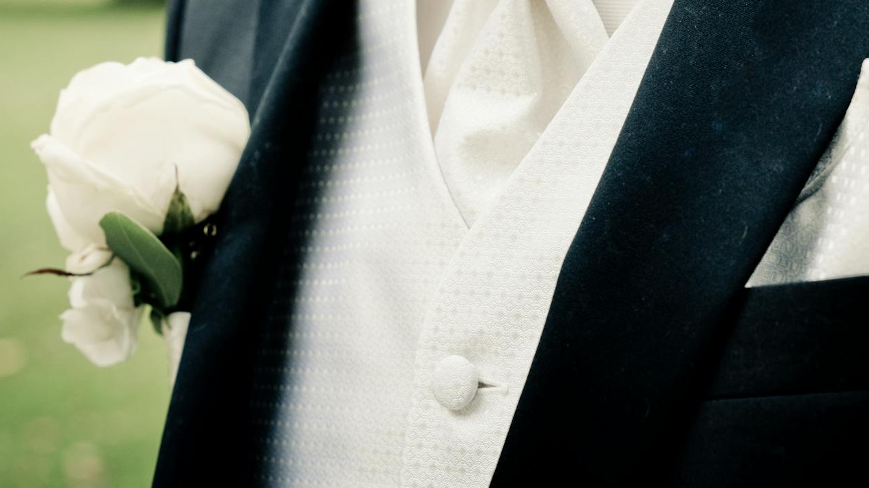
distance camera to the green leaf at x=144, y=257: 0.51 m
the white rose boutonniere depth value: 0.51 m
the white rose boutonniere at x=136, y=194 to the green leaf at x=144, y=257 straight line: 0.02 m
